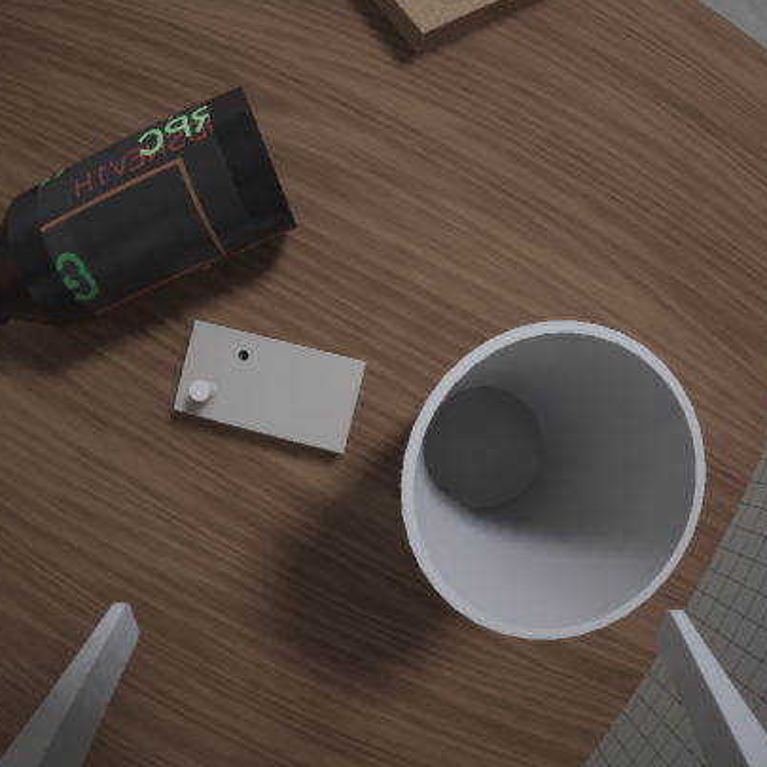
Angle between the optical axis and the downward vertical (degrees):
2
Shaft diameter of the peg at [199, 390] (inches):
0.3
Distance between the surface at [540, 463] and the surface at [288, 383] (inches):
4.5
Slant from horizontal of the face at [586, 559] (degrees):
83
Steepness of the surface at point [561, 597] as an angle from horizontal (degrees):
83
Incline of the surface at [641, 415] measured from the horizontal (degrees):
83
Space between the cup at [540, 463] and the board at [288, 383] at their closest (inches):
1.1
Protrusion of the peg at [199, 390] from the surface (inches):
0.5
